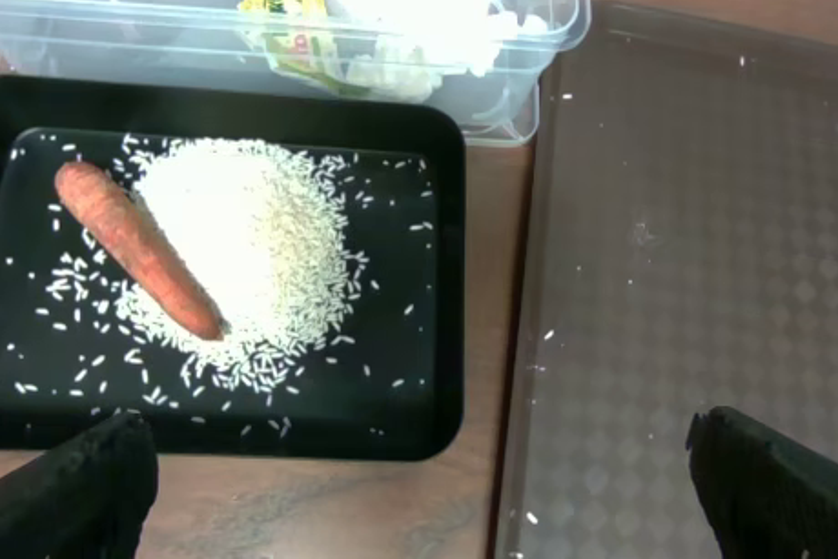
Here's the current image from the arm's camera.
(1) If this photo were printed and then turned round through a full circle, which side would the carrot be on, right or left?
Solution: left
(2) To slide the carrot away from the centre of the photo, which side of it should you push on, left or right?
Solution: right
